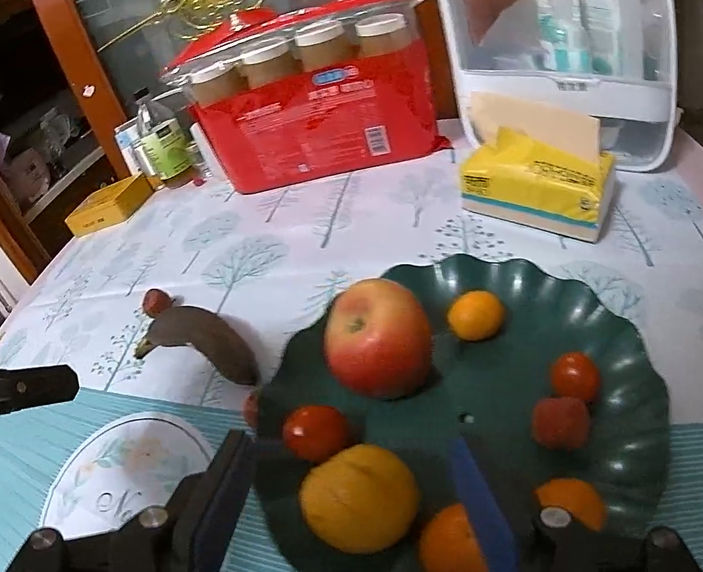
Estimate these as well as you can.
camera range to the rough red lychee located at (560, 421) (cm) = 16.4
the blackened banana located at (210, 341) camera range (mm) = 288
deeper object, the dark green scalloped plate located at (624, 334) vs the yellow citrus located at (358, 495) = dark green scalloped plate
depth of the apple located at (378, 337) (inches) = 8.3
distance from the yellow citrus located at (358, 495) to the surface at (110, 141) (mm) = 902
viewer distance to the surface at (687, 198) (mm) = 314
